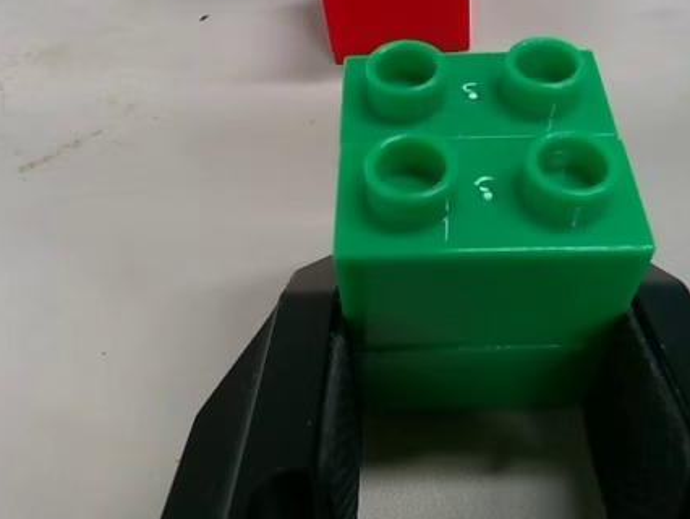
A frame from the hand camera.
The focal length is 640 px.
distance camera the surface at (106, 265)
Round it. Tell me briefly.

5 inches.

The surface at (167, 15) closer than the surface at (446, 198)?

no

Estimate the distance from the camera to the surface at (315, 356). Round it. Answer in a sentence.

The camera is 3 inches from the surface at (315, 356).

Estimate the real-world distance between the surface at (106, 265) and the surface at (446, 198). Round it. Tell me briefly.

Looks like 3 inches.

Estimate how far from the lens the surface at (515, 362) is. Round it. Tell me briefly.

3 inches from the camera.

